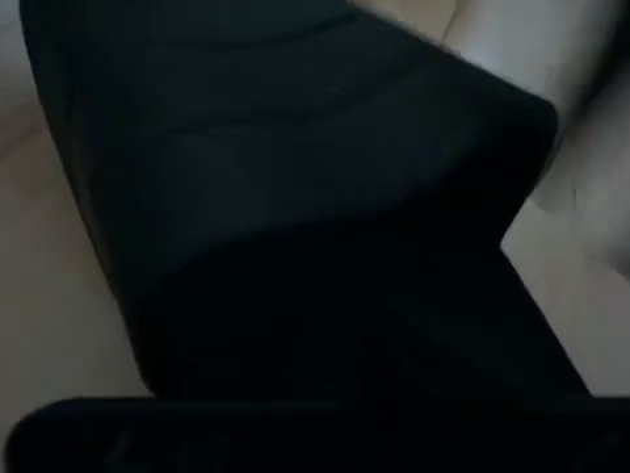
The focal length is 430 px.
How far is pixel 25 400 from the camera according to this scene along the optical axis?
4.24 inches

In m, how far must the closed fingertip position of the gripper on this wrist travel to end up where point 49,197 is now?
0.107

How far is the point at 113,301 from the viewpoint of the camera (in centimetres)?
12.6

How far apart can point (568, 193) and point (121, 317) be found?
194 millimetres

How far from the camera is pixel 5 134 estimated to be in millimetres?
148

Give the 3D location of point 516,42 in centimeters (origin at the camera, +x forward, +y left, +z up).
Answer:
(26.3, -12.5, 12.0)

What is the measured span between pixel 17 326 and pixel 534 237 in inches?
7.34

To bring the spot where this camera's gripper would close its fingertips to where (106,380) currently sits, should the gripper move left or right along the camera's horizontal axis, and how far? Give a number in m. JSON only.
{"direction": "left", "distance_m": 0.067}

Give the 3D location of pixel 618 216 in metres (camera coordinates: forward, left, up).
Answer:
(0.196, -0.142, 0.010)

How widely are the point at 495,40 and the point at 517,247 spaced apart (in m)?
0.155

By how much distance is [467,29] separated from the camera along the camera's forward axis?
0.259 metres

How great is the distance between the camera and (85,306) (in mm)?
123

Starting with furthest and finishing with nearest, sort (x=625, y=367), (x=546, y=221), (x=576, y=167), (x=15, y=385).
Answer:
1. (x=576, y=167)
2. (x=546, y=221)
3. (x=625, y=367)
4. (x=15, y=385)

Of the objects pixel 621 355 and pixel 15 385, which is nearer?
pixel 15 385

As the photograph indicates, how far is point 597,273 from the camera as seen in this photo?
174 millimetres

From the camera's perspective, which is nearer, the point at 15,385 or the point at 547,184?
the point at 15,385

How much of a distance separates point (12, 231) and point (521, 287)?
17.6 cm

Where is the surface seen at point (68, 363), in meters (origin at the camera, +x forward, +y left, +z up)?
(0.114, 0.067, -0.034)

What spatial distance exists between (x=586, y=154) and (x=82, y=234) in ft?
0.760

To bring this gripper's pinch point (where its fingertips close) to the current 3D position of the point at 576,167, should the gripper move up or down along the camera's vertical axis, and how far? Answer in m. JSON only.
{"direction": "up", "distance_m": 0.054}

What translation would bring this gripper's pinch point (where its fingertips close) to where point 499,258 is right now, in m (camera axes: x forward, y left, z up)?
(0.055, -0.061, 0.012)

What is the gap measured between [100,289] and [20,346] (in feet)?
0.080

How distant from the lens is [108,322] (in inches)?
4.81

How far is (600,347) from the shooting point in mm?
155

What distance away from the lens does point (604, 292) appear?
0.169 meters

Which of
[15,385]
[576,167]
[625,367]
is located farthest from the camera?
[576,167]

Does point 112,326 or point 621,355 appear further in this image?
point 621,355
